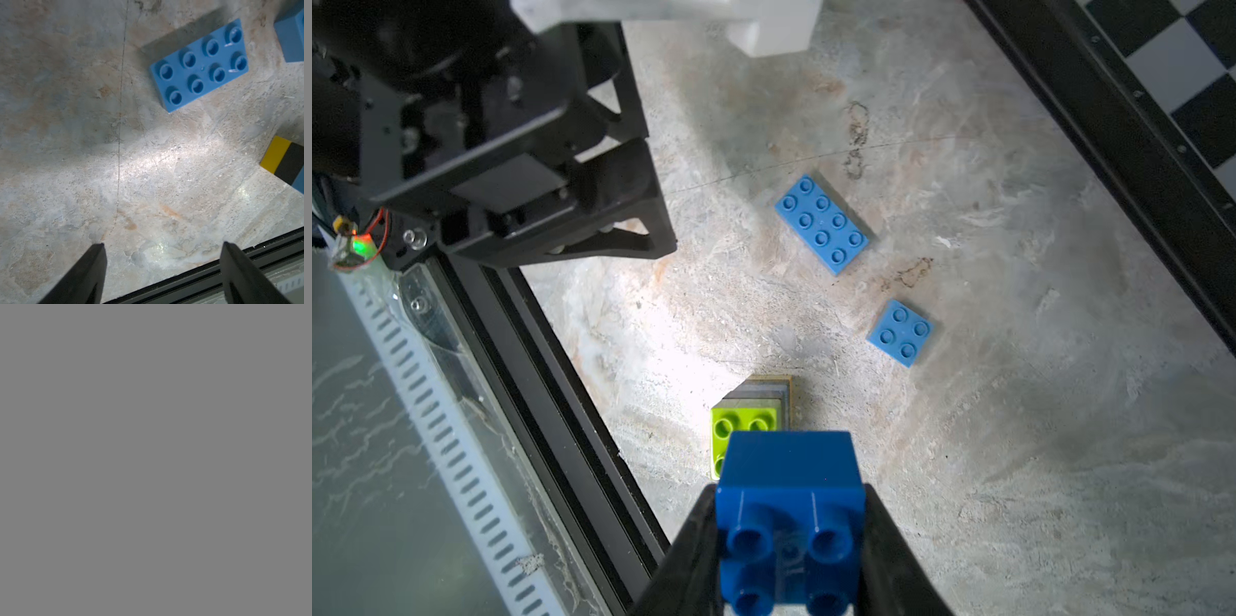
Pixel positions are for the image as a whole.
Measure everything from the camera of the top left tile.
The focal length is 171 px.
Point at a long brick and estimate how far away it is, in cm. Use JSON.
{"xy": [198, 66], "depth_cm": 11.2}
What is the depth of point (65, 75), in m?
0.116
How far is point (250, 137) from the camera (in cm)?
16.1
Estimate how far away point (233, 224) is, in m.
0.201
